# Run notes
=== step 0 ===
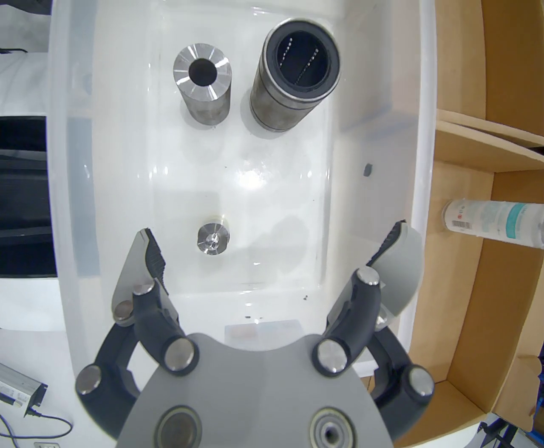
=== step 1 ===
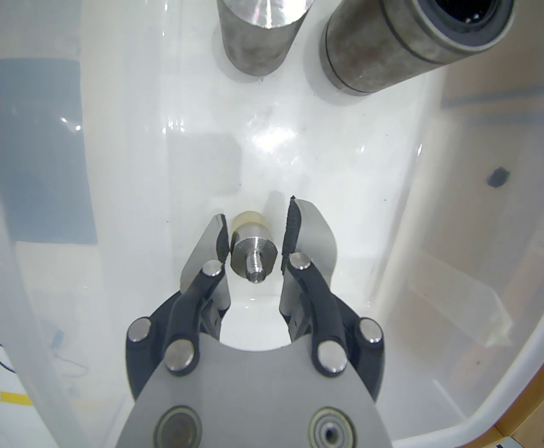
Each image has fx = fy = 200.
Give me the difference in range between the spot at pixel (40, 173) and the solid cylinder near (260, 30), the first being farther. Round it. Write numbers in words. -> five centimetres
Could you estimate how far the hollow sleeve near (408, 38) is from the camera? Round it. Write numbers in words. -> six centimetres
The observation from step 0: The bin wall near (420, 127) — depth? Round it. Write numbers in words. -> eleven centimetres
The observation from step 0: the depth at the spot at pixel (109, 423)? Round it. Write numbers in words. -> five centimetres
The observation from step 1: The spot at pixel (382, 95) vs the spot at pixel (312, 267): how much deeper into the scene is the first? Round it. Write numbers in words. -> four centimetres
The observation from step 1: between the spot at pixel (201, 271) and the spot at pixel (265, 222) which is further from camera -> the spot at pixel (265, 222)
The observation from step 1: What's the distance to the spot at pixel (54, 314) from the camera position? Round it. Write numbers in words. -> fifteen centimetres
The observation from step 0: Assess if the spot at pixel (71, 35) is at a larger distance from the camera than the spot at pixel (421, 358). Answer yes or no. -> no
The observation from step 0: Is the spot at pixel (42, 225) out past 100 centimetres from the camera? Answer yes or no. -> no
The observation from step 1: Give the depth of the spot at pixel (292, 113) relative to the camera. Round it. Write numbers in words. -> twelve centimetres
